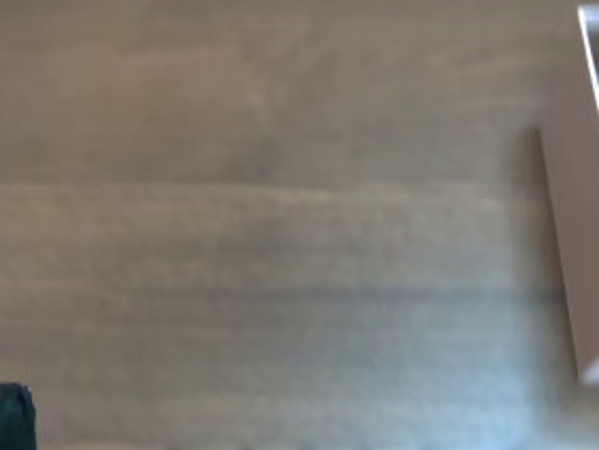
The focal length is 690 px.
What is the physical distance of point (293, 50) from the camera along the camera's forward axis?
512 millimetres

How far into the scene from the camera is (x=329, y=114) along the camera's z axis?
479 mm

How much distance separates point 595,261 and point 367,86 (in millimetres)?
213

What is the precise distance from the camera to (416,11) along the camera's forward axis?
52.4cm

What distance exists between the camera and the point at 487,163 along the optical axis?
45.1 cm

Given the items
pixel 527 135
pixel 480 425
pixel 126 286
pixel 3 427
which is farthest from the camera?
pixel 527 135

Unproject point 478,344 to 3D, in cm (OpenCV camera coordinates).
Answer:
(10.3, 6.8, 39.2)

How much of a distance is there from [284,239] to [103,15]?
0.806 feet

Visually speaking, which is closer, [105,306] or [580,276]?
[580,276]

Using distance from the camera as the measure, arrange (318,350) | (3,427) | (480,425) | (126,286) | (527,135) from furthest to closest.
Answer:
(527,135)
(126,286)
(318,350)
(480,425)
(3,427)

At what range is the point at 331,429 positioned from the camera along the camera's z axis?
375mm

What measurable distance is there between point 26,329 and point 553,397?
11.73 inches

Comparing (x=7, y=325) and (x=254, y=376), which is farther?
(x=7, y=325)

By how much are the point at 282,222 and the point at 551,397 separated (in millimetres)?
188

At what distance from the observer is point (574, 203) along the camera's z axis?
1.256 ft

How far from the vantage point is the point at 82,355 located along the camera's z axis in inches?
15.97

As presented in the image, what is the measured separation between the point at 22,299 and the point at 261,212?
147 millimetres

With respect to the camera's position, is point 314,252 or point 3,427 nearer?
point 3,427

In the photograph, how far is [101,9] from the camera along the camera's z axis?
54.5 centimetres

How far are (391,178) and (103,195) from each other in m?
0.18

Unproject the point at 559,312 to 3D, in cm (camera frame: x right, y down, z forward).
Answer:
(15.3, 5.2, 39.7)

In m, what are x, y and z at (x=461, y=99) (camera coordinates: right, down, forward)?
(0.115, -0.089, 0.479)

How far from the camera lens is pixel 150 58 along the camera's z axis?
516 mm
